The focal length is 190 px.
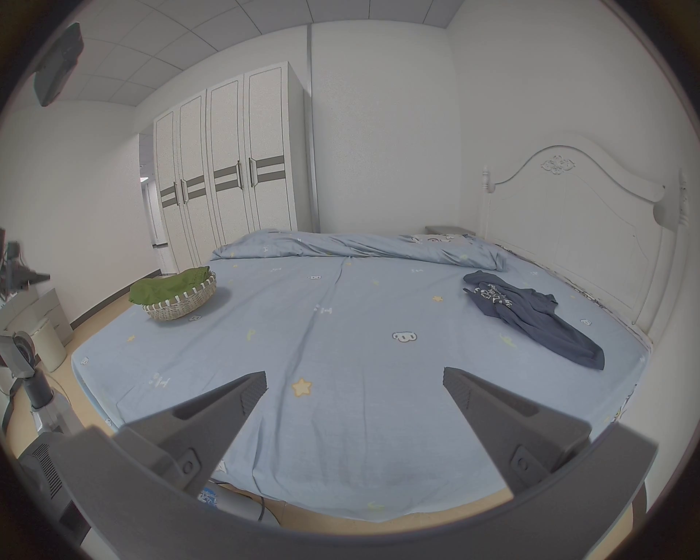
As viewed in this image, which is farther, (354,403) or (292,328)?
(292,328)

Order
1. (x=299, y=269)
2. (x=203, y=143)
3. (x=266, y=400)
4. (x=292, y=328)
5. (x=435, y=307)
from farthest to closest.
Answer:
1. (x=203, y=143)
2. (x=299, y=269)
3. (x=435, y=307)
4. (x=292, y=328)
5. (x=266, y=400)

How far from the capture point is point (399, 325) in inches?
17.14

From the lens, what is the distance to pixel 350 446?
0.197 m

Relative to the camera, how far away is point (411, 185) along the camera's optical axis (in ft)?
5.739

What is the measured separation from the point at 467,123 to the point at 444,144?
32.3 cm

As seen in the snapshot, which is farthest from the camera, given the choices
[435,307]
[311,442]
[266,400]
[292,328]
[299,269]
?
[299,269]

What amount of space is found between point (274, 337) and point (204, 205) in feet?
5.701

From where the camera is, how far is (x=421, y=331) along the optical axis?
40.7 cm

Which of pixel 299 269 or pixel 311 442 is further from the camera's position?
pixel 299 269

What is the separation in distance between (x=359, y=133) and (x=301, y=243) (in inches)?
55.04

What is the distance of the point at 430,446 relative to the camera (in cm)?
18.5

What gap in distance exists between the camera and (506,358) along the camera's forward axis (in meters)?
0.298

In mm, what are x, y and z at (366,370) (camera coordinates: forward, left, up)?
(318, -29, -161)

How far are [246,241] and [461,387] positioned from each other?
1421 mm

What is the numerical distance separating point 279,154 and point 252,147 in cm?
25.1

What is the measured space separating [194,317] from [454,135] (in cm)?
244.7

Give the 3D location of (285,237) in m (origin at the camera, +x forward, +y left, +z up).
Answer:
(1.144, 0.409, 0.273)

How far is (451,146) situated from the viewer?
154.4 cm

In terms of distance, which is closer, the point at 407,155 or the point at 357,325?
the point at 357,325

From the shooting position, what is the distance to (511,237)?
1002mm

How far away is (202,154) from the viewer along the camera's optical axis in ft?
3.977

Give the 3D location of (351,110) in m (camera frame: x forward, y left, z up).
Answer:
(1.476, -0.016, 1.673)
